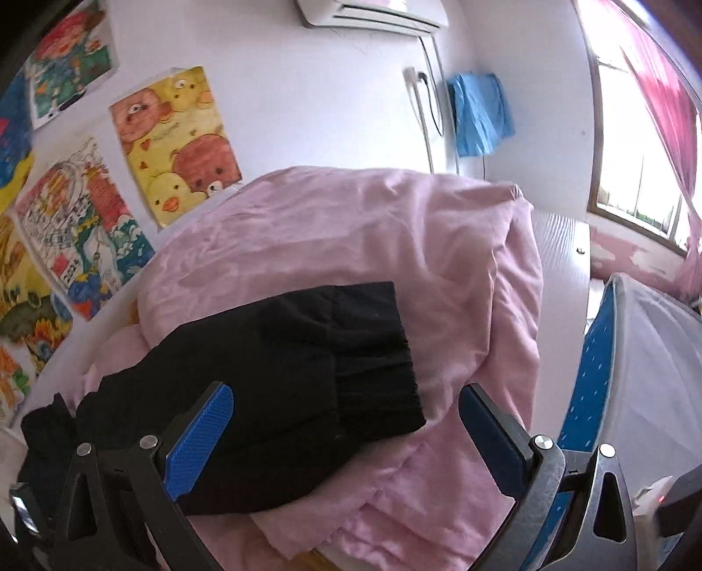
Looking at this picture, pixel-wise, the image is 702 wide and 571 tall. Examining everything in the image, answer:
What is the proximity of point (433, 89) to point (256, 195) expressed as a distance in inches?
44.68

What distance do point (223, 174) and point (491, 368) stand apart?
0.694 meters

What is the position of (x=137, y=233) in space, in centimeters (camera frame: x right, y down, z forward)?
(-48.2, -16.6, 47.8)

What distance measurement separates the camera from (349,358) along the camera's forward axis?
0.146m

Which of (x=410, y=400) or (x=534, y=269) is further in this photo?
(x=534, y=269)

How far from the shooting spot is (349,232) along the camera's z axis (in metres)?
0.278

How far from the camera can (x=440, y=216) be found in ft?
0.832

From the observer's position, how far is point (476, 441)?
0.087 meters

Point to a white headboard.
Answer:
(562,264)

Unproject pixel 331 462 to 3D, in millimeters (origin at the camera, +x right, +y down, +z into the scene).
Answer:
(-8, 82, 125)

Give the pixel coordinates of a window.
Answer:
(636, 145)

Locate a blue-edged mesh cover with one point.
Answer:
[614, 374]

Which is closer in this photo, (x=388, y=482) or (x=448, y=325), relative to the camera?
(x=388, y=482)

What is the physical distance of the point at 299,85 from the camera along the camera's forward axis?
23.34 inches

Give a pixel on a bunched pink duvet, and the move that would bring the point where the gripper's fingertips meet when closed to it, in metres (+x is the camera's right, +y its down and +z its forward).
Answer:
[373,233], offset (0.026, -0.107, 0.133)

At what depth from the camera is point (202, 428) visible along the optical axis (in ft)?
0.263

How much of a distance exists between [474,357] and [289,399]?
11.1 cm

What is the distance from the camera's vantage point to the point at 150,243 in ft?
1.678

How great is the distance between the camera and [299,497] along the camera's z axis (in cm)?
12.2

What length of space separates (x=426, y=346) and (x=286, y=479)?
115 mm

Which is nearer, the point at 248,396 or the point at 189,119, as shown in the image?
the point at 248,396
